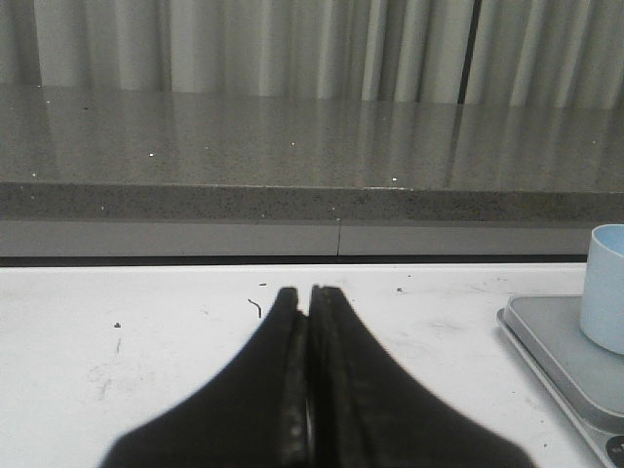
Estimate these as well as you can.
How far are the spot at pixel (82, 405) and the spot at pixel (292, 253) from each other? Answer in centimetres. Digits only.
27.4
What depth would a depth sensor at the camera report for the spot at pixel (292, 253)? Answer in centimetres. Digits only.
56.0
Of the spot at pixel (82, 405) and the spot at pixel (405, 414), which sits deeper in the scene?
spot at pixel (82, 405)
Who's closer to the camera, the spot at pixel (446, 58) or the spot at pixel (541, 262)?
spot at pixel (541, 262)
